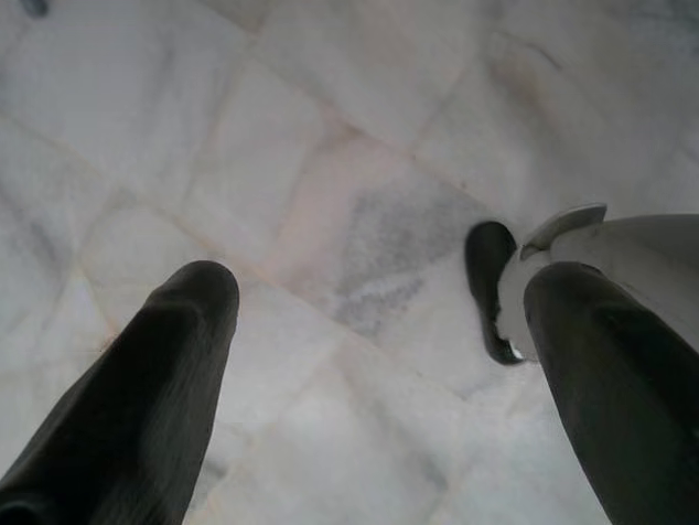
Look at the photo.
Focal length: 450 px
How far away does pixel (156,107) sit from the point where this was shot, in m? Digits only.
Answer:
0.611
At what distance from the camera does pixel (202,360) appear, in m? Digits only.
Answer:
0.076
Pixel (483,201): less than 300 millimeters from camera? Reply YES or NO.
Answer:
NO.
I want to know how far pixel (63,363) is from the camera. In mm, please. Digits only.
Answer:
666
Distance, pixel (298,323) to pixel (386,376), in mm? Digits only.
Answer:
141
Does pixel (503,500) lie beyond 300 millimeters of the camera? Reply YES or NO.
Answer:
YES.
